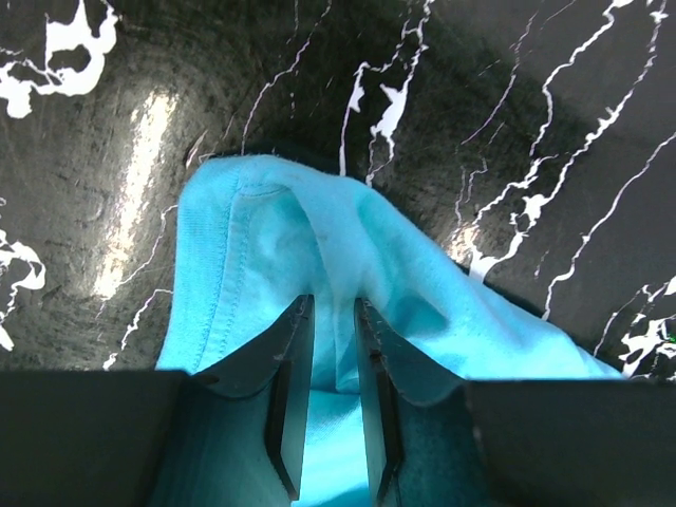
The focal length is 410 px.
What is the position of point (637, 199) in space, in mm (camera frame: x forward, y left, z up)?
(157, -114, 22)

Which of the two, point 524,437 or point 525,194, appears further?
point 525,194

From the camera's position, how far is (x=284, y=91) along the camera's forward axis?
0.125 meters

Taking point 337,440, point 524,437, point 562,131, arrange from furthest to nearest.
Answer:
1. point 337,440
2. point 562,131
3. point 524,437

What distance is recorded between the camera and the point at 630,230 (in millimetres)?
162

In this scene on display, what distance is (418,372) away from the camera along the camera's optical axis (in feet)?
0.271

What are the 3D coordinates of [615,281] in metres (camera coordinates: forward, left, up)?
(0.172, -0.116, -0.010)

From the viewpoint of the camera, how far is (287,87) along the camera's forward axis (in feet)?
0.407

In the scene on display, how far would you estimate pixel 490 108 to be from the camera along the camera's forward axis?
135mm

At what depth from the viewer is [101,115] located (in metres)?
0.121

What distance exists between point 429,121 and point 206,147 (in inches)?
2.83

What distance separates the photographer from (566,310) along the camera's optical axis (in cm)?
17.5

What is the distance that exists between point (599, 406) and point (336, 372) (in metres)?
0.138

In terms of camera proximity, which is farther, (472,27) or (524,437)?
(472,27)

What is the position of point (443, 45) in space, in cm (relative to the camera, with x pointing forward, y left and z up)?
(12.5, -3.2, 6.5)

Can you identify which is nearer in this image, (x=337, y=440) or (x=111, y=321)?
(x=111, y=321)

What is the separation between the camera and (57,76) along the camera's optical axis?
115 millimetres

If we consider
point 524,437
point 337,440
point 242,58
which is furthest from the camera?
point 337,440

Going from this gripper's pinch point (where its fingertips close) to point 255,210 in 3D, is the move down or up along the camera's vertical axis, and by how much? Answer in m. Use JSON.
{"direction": "up", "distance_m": 0.035}

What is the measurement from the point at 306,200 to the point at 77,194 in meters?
0.073

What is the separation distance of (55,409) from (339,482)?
18.6 cm

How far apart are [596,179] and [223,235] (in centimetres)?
13.6

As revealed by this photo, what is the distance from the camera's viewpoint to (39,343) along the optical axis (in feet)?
0.488

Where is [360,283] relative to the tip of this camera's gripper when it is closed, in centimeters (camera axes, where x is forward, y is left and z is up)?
(-0.2, -0.9, 1.0)

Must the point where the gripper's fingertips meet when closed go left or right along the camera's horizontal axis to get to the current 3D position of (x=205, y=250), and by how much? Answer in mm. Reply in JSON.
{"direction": "left", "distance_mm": 44}

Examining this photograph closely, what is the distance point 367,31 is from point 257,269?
0.084m

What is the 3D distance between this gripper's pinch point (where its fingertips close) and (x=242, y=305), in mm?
34
